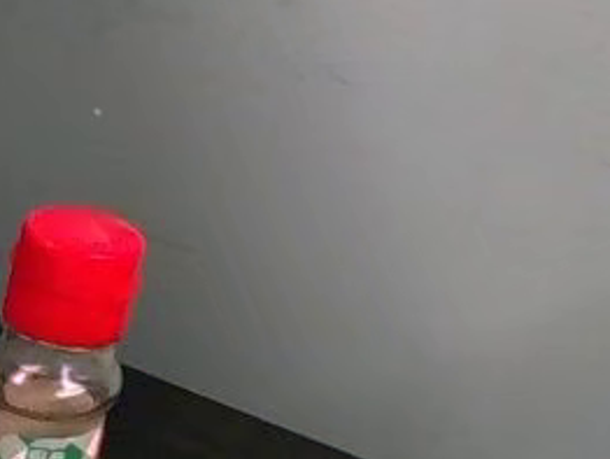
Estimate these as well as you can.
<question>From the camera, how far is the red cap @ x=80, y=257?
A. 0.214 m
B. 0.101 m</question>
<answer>A.</answer>
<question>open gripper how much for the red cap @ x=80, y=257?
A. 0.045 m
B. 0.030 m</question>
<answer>B.</answer>
